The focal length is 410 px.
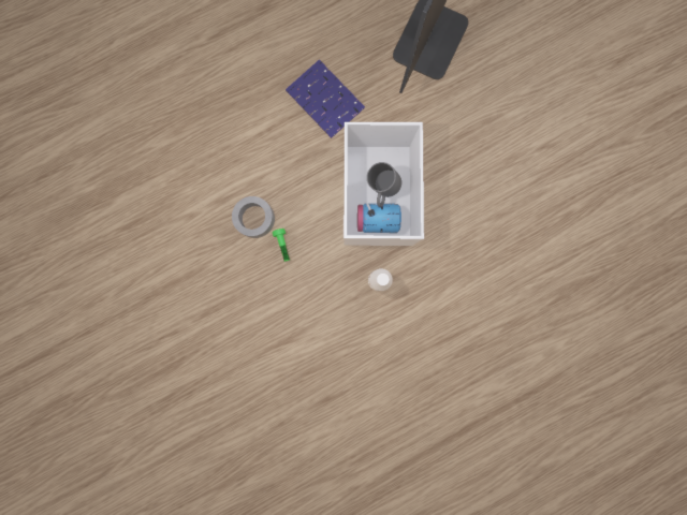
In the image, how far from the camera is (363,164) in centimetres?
122.3

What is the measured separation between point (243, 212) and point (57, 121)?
2.055 ft

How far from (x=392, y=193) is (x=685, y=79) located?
38.42 inches

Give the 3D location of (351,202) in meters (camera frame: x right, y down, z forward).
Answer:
(0.024, -0.162, 1.214)

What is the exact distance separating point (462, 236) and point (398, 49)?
59.3 cm

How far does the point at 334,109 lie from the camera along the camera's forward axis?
48.37 inches

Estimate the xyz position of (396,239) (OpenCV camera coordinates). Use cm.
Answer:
(13.7, -4.6, 106.7)

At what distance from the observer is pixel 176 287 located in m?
1.198

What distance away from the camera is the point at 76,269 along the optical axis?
1201 mm

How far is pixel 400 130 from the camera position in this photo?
109.7cm

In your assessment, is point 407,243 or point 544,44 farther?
point 544,44

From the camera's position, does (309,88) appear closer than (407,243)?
No

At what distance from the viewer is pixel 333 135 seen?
4.040ft

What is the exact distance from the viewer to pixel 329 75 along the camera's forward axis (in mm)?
1237

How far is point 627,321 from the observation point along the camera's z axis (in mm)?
1192

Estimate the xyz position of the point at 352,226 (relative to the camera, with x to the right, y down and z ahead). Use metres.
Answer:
(0.027, -0.089, 1.209)

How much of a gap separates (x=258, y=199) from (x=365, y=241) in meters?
0.329

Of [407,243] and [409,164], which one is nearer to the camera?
[407,243]

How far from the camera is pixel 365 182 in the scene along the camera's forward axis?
1.219 metres

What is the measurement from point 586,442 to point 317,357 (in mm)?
797

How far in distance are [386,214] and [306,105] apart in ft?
1.367
